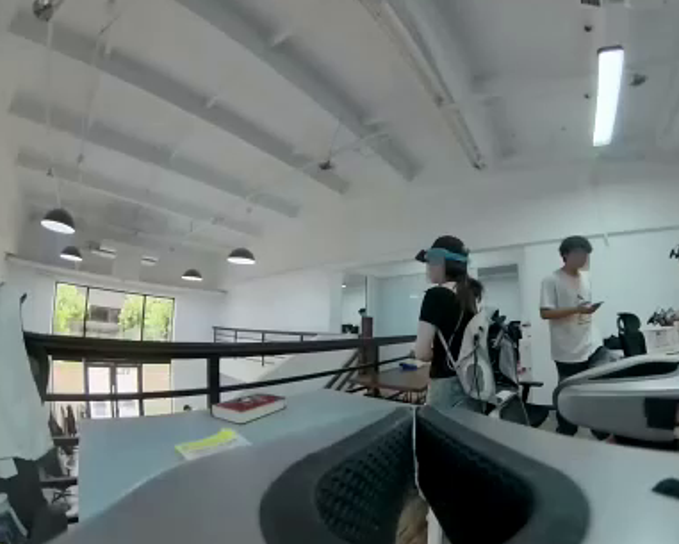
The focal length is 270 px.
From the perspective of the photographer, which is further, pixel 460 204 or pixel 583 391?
pixel 460 204

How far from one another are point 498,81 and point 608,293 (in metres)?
2.765

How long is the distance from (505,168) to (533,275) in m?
1.686

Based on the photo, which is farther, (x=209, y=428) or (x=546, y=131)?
(x=546, y=131)

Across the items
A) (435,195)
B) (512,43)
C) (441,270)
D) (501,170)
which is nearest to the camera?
(441,270)

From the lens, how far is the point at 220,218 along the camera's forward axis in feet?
19.184

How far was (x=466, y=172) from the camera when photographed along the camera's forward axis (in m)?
3.752

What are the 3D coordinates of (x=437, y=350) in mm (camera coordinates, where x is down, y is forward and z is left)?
(355, 1108, -425)

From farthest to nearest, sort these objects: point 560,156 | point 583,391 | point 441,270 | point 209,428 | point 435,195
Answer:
point 435,195 > point 560,156 > point 441,270 > point 209,428 > point 583,391

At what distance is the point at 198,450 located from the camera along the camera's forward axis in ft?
2.233

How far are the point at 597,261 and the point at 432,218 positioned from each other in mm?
2527

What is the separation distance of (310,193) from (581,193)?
15.375 feet

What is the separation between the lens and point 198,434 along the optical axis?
32.19 inches

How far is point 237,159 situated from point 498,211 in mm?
4212

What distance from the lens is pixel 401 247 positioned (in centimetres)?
440.9

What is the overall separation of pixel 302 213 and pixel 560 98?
5.382 m

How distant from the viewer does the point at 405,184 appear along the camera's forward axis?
4539 mm

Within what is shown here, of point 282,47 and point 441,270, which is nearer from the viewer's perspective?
point 441,270

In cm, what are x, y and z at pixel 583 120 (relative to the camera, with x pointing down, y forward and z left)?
(-186.7, 204.6, -269.0)

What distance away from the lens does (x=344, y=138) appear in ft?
12.237

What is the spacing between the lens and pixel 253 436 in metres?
0.840

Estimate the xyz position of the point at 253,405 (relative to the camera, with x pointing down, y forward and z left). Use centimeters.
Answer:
(52.9, 104.1, 36.5)

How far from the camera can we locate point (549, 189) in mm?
2798
